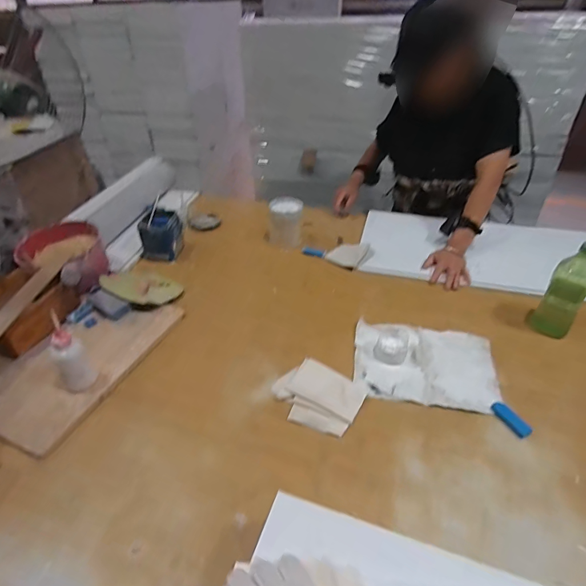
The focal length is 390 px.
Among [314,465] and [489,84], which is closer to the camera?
[314,465]

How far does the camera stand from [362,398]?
0.721 m

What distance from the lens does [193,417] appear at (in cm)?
70.3

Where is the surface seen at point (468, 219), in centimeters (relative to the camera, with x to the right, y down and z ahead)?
(48.0, -20.1, 106.8)

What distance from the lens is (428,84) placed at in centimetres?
109.3

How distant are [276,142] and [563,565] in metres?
1.748

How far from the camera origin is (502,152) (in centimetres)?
107.7

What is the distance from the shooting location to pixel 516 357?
78.3 cm

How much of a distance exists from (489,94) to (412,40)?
24.9 centimetres

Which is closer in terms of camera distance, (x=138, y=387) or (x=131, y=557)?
(x=131, y=557)

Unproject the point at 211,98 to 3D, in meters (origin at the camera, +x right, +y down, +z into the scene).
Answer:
(-0.434, -1.031, 2.063)

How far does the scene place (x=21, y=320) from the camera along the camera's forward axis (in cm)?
79.8

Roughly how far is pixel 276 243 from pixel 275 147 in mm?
860

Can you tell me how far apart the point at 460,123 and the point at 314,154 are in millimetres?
734

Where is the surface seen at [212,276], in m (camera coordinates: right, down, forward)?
(-0.218, -0.044, 1.058)

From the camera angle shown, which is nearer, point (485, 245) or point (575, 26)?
point (485, 245)

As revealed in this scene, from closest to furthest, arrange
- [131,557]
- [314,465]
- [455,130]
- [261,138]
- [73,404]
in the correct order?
[131,557] < [314,465] < [73,404] < [455,130] < [261,138]

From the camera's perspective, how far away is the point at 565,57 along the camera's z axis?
140.0 cm

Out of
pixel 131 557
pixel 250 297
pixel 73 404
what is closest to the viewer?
pixel 131 557

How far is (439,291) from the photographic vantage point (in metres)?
0.982

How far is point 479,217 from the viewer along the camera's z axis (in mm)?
1057

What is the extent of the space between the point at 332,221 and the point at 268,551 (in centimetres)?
102.5

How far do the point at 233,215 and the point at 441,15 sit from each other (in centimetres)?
81.0
